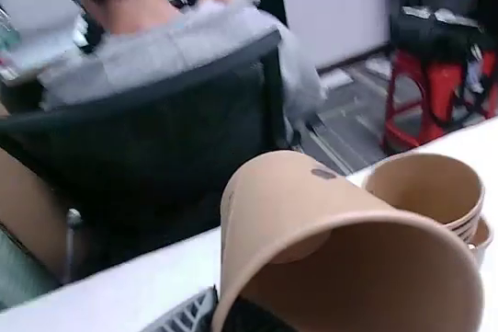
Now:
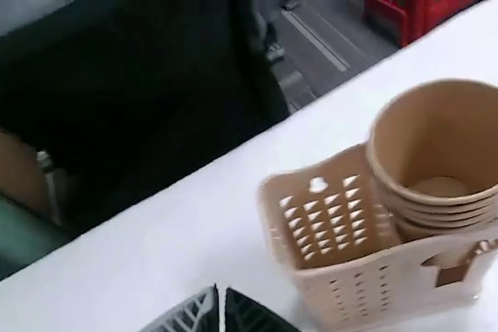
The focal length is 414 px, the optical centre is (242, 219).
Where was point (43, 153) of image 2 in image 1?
[74, 210]
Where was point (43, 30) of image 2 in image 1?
[102, 106]
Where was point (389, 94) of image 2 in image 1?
hidden
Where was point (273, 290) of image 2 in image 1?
out of view
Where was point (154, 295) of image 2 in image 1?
out of view
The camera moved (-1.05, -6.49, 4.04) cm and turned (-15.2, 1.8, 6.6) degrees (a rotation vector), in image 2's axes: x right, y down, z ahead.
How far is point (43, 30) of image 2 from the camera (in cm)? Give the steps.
Same point in image 1: (102, 106)
Lens distortion: small
Without the rotation = (102, 106) rotated by (15.2, -1.8, -6.6) degrees = (50, -6)
Shift in y = -6 - 30 = -36 px
Pixels from centre = -6 - 219 = -225 px
Depth = (focal length × move down - pixels from centre × move ahead) / shift = (414 × (-6.49) - (-225) × 4.04) / (-36) = (-2686.86 - (-909)) / (-36) = -1777.86 / (-36) = 49.4 cm
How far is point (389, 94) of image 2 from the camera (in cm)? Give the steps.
Same point in image 1: hidden, so can't triangulate
Depth ≈ 46.8 cm
